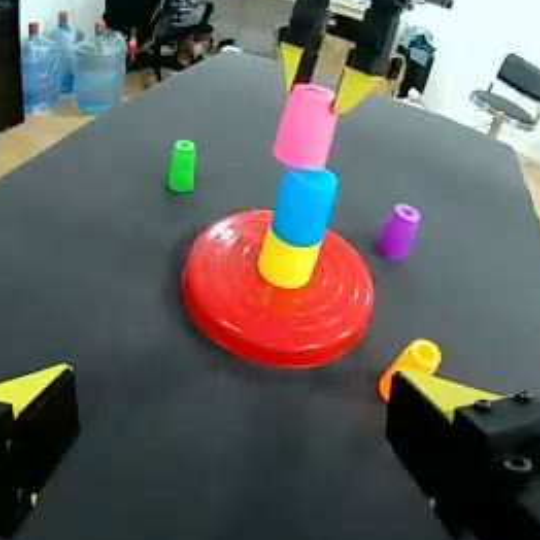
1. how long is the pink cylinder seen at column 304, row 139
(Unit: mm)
62 millimetres
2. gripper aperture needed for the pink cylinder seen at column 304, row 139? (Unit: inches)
1.4 inches
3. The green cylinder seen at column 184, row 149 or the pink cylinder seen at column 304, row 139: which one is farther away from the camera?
The green cylinder
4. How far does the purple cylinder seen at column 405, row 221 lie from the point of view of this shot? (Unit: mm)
421 millimetres
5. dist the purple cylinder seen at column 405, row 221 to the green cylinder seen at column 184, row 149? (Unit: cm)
24.5 centimetres
